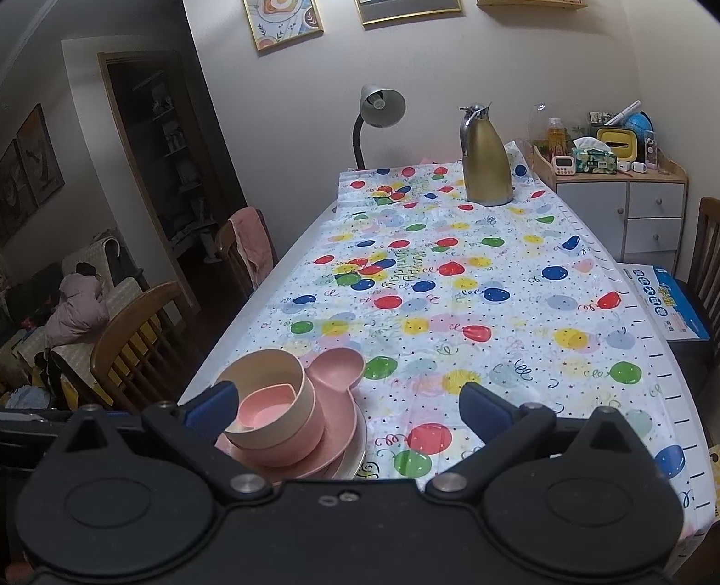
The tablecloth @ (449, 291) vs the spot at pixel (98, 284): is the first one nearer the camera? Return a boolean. True
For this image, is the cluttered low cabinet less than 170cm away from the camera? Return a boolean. True
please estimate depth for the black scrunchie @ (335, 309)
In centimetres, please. Can't see any black scrunchie.
